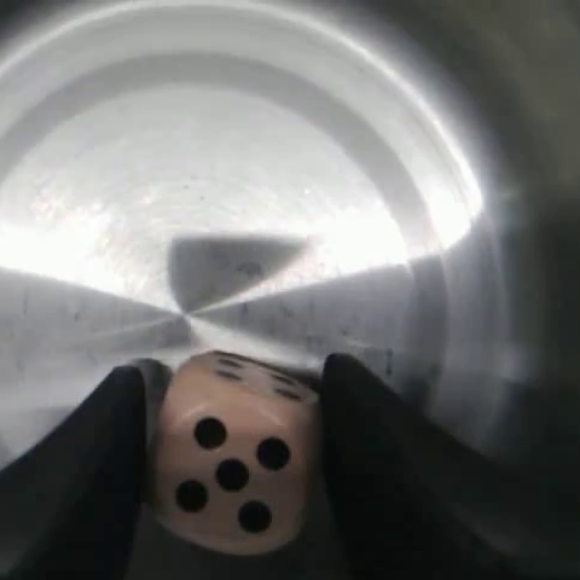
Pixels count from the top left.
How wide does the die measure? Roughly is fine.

3 cm

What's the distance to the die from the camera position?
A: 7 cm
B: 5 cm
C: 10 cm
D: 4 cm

C

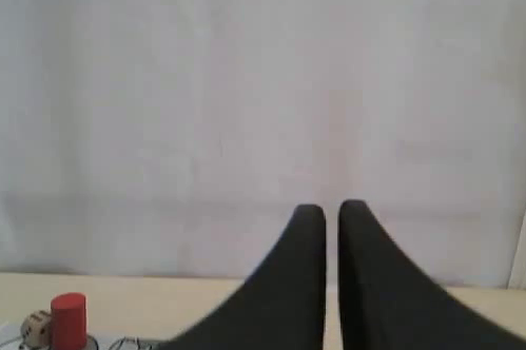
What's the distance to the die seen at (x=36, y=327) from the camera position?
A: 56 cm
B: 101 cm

A

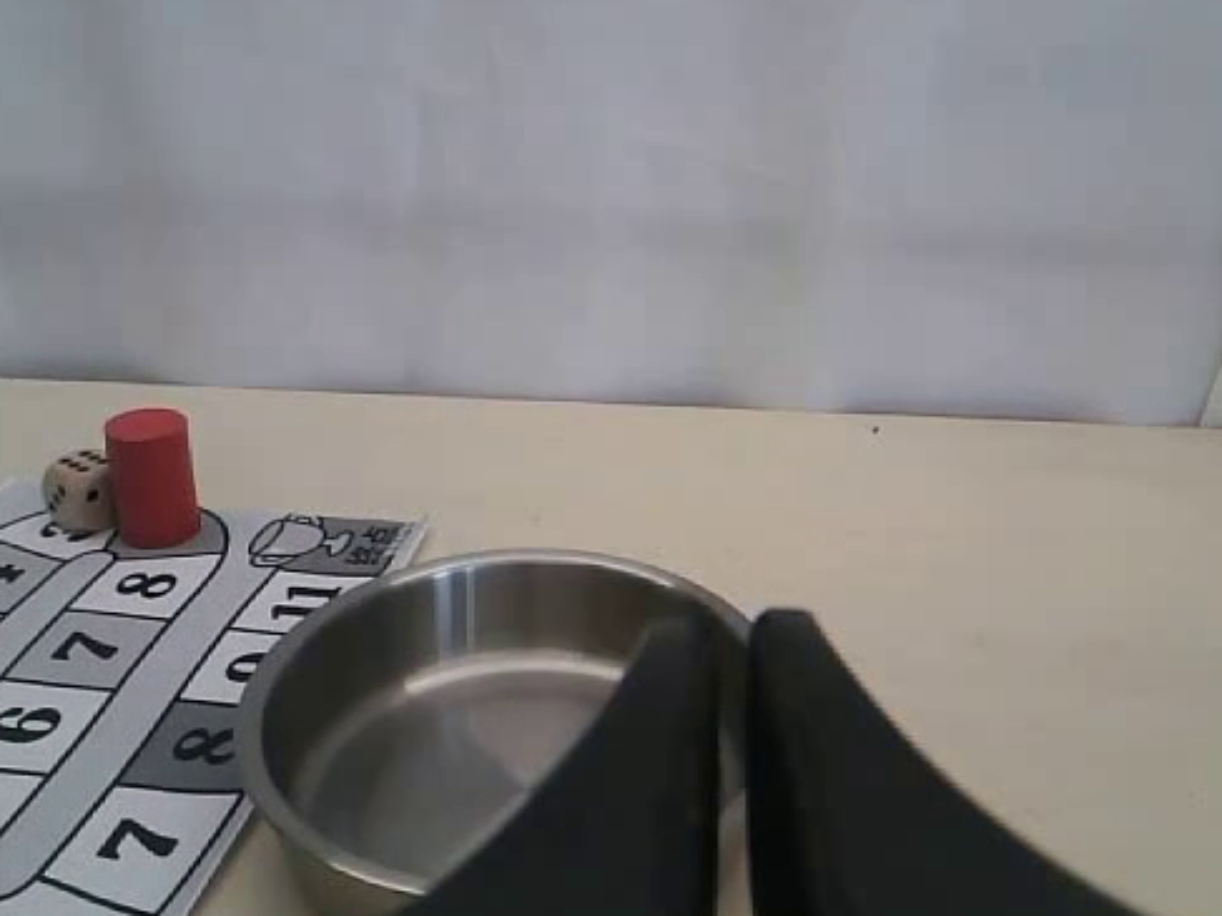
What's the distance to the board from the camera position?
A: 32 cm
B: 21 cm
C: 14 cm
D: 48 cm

D

